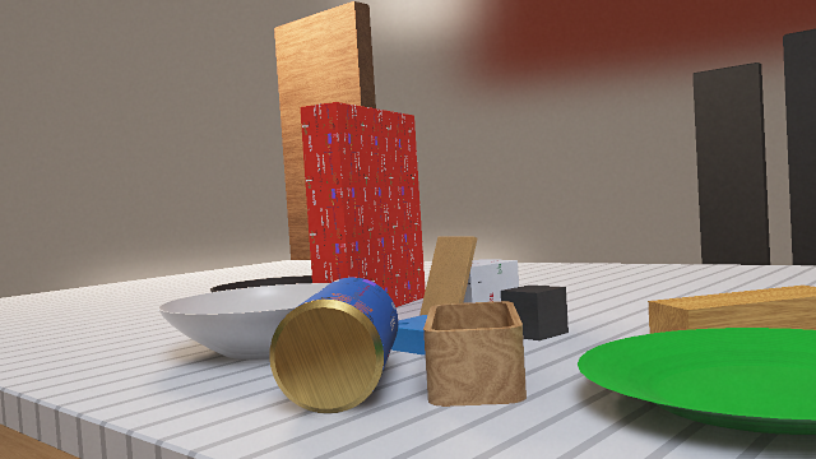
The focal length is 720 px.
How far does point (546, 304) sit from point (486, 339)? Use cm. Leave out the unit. 18.7
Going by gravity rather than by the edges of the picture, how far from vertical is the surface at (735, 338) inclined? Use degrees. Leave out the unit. 69
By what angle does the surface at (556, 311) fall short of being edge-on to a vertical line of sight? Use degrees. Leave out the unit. 0
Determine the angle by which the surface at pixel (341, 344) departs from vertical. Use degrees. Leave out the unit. 0
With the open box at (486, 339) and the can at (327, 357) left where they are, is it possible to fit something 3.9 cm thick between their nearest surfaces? Nope
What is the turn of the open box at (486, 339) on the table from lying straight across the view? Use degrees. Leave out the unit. 85
